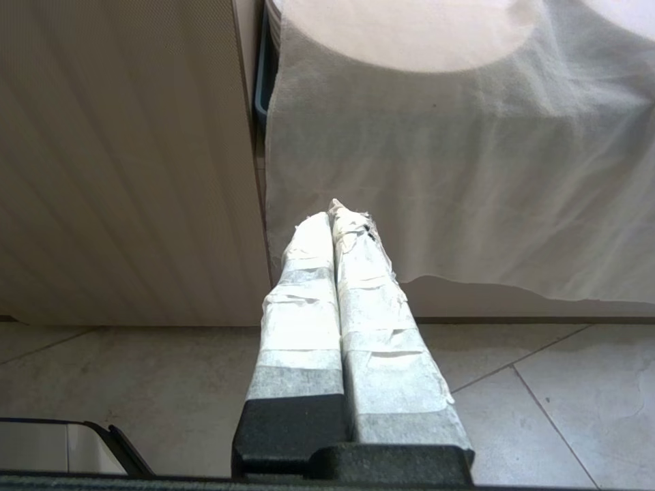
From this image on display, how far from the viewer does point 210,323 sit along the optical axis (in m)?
0.687

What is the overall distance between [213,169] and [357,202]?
0.146 metres

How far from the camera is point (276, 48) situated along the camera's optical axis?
1.184ft

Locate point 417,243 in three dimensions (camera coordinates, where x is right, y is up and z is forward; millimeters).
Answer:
(100, 3, 500)

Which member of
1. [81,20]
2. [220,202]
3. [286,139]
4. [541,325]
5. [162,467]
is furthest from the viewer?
[541,325]

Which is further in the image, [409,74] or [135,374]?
[135,374]

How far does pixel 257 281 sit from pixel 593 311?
1.757 feet

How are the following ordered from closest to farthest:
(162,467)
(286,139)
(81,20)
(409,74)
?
(81,20) < (409,74) < (286,139) < (162,467)

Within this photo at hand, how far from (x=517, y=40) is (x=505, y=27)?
0.016 meters

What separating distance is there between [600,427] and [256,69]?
0.718m

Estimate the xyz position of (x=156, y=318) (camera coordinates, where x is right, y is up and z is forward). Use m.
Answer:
(-0.266, -0.113, 0.667)

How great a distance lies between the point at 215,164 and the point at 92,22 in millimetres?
138

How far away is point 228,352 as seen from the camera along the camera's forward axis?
28.51 inches

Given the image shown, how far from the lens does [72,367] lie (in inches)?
27.44

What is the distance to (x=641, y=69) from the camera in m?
0.384

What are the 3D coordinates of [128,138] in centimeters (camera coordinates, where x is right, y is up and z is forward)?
(-15.7, 8.5, 33.8)

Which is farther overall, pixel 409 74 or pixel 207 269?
pixel 207 269

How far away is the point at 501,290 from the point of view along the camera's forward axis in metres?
0.635

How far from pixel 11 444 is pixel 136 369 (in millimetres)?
283

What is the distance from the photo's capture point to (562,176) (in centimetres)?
42.4

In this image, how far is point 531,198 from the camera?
44.6 centimetres

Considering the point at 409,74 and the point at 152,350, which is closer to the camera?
the point at 409,74

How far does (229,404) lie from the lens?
0.681m
